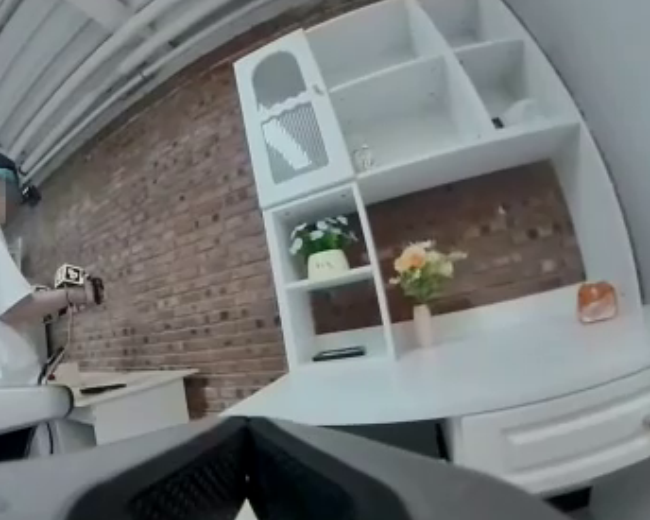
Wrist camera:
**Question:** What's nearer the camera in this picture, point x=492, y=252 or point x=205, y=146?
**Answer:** point x=492, y=252

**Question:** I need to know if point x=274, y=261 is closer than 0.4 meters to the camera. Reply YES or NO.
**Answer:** NO.

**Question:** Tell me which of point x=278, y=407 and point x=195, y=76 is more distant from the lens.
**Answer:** point x=195, y=76

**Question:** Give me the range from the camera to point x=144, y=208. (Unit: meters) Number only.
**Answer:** 1.41

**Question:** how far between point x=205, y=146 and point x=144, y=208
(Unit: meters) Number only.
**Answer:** 0.51

